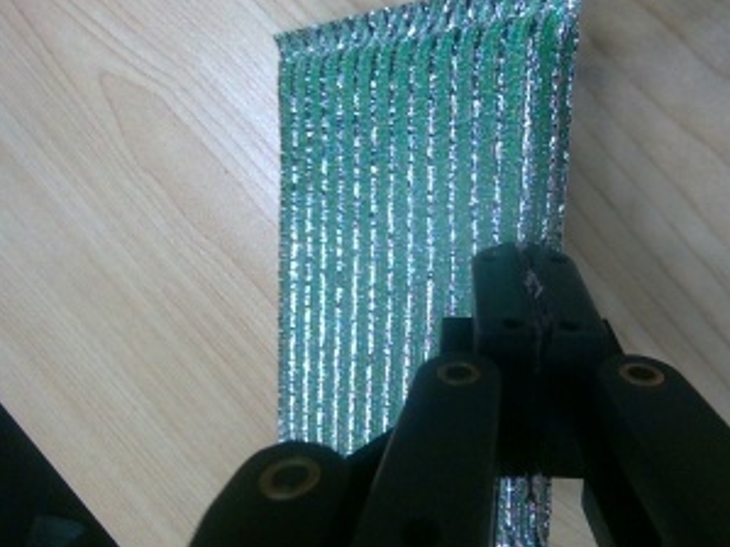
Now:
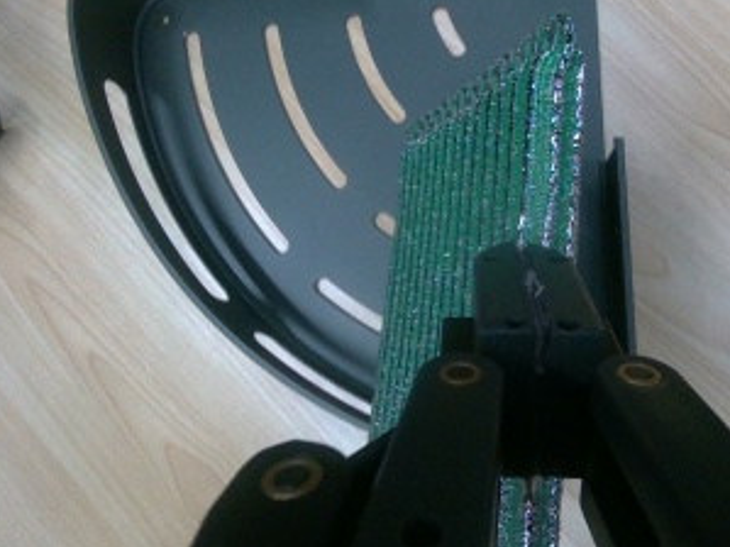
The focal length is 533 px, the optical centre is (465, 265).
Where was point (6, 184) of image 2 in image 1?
out of view
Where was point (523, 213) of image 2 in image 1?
moved
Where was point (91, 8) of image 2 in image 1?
out of view
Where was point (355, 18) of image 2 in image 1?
out of view
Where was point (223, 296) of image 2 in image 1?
out of view
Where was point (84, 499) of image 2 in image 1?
[13, 161]
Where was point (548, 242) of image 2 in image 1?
moved
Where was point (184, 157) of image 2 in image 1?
out of view
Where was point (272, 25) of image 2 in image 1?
out of view
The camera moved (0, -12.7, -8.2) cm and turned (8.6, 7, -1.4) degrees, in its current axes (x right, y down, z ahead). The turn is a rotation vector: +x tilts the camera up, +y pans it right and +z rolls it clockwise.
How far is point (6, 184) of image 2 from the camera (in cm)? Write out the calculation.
In image 1: out of view, so can't triangulate
Depth ~ 26.6 cm
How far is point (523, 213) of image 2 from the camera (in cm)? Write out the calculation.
In image 1: it moved, so can't triangulate
Depth ~ 11.7 cm
